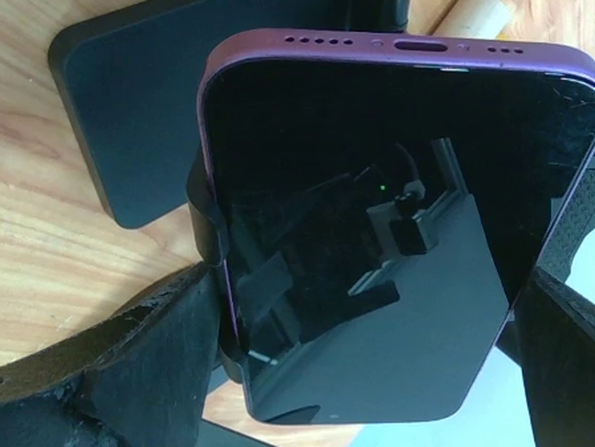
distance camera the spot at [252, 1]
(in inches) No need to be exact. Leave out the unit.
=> 7
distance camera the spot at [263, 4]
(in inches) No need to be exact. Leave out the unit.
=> 7
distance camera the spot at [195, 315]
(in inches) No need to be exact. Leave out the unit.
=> 5
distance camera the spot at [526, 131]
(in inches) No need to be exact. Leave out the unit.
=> 4
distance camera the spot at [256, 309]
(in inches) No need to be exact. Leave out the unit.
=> 5
